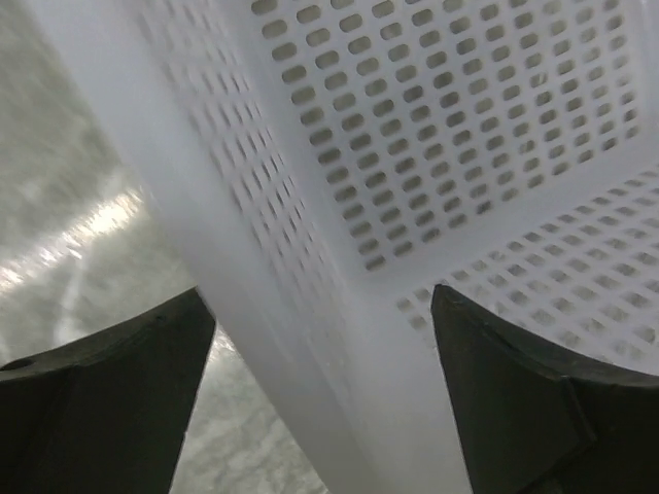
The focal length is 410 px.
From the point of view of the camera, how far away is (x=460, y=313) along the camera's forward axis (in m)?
0.12

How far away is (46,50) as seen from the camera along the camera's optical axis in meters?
0.16

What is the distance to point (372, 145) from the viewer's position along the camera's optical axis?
0.627ft

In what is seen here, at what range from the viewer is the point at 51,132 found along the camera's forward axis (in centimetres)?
16.3

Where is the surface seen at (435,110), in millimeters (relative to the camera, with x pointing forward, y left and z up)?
(194, -47, 64)

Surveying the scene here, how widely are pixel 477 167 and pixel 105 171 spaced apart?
0.570ft

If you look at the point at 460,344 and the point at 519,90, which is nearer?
the point at 460,344

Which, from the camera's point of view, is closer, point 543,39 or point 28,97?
point 28,97

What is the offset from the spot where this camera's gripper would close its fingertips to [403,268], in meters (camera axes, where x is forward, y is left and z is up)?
(0.060, -0.039, 0.007)

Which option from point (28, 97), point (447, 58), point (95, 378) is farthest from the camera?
point (447, 58)

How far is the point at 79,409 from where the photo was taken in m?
0.07

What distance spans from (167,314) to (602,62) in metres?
0.24

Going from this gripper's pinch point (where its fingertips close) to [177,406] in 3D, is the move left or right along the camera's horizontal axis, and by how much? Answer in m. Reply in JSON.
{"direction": "left", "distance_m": 0.041}

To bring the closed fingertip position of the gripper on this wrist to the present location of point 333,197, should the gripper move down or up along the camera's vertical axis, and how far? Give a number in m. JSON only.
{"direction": "up", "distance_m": 0.041}

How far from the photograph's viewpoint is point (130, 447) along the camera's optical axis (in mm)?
90

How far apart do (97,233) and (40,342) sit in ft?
0.19

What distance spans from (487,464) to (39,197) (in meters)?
0.19

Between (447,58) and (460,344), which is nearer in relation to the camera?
(460,344)

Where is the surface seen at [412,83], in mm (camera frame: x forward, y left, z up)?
(188, -35, 75)

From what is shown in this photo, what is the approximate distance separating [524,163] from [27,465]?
22.3cm

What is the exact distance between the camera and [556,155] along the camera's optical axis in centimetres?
21.6

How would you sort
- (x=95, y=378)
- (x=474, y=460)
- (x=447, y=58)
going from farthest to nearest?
(x=447, y=58) → (x=474, y=460) → (x=95, y=378)

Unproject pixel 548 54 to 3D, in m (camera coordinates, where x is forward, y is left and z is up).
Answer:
(0.200, -0.105, 0.095)

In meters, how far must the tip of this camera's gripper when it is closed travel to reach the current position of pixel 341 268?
0.05

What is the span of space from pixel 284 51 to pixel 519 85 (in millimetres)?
117

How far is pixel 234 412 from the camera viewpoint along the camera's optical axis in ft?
0.69

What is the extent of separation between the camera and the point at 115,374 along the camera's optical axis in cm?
8.4
